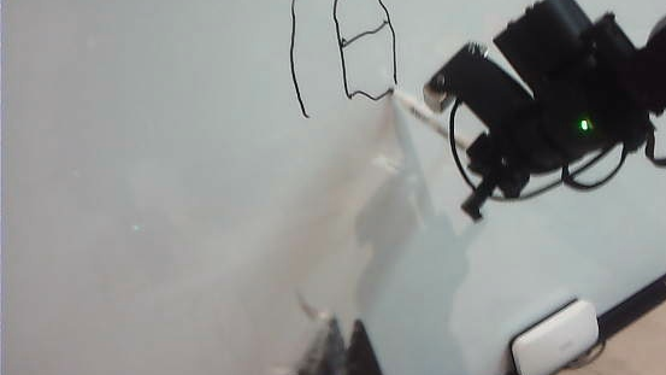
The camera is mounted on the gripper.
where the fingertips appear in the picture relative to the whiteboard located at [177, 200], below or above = below
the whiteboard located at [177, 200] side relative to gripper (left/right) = left
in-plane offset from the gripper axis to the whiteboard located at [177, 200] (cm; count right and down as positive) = (-19, 23)
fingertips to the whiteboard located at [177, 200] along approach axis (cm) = 34
